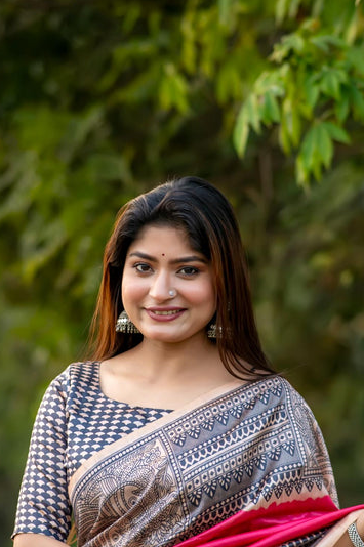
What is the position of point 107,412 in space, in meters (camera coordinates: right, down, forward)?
(-0.14, 0.26, 4.77)

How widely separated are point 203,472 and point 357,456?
37.2ft

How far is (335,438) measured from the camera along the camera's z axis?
46.6 ft

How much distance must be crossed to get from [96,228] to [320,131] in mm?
2811

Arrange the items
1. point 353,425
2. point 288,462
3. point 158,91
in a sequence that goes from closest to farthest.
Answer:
point 288,462 → point 158,91 → point 353,425

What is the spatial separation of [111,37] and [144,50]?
1.12m

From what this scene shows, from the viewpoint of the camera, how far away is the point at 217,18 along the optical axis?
808 cm

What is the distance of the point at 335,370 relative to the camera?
11.2m

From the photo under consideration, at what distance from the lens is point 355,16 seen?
19.8 feet

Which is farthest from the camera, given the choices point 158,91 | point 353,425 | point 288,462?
point 353,425

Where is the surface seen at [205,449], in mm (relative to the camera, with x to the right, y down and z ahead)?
(43, 318, 4602)

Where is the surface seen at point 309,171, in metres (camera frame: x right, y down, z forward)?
(0.32, -0.25, 6.36)

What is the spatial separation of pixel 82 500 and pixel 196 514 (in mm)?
214

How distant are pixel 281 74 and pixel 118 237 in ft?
4.28

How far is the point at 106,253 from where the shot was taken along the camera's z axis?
4.98 metres

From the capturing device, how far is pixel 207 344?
4905 millimetres

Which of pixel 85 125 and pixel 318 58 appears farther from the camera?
pixel 85 125

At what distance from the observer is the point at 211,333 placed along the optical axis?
486 cm

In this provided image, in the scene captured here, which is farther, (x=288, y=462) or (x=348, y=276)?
(x=348, y=276)

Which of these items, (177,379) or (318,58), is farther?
(318,58)

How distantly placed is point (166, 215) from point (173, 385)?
0.33m

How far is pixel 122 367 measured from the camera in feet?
16.2

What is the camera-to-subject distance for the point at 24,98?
9.91 m
